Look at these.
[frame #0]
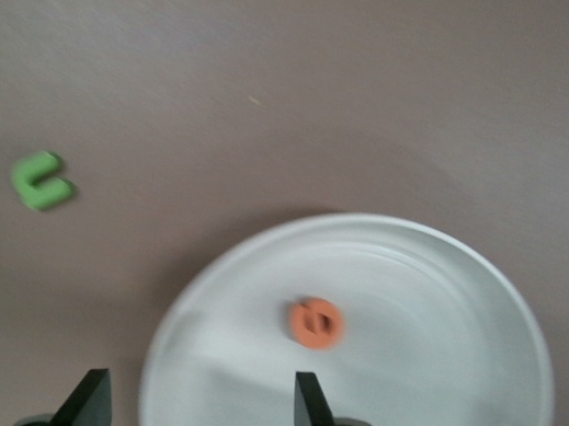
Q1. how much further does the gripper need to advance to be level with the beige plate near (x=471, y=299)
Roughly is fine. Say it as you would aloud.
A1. forty-six millimetres

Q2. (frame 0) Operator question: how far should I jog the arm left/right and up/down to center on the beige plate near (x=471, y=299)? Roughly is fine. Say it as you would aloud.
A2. one hundred twenty-nine millimetres to the right; twenty-three millimetres up

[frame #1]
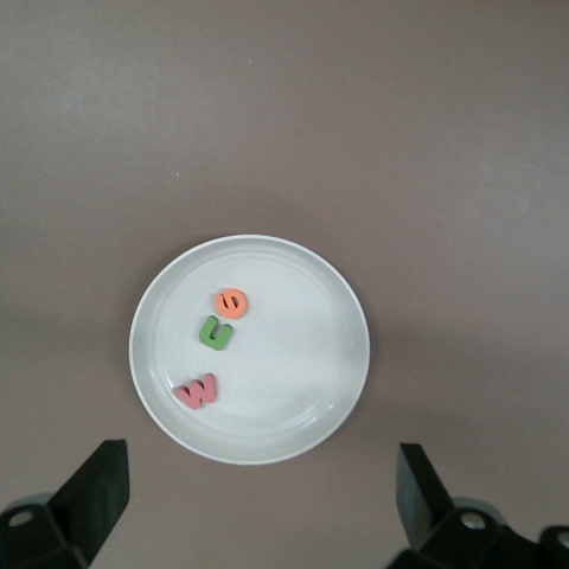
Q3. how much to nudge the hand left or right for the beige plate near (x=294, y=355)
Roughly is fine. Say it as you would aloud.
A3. eleven millimetres to the right

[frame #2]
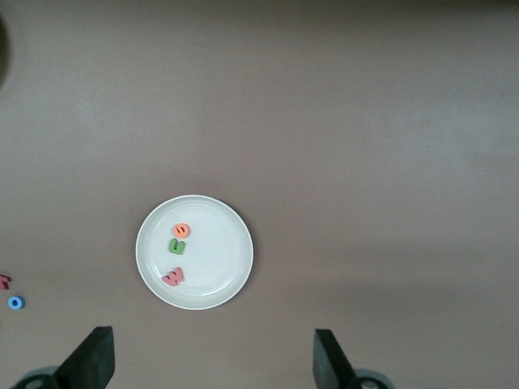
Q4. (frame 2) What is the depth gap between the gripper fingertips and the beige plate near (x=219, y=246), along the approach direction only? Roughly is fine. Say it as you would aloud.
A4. four hundred twenty-four millimetres

